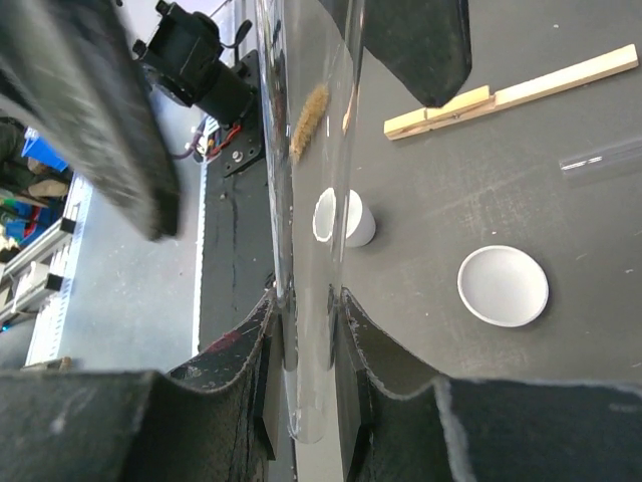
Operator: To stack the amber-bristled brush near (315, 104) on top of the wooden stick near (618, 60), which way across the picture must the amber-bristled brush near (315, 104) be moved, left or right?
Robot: right
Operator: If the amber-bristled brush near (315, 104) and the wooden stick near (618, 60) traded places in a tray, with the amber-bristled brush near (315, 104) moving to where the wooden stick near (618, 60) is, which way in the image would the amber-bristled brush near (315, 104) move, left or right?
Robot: right
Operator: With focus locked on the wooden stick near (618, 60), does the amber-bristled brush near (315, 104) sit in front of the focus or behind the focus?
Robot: in front of the focus
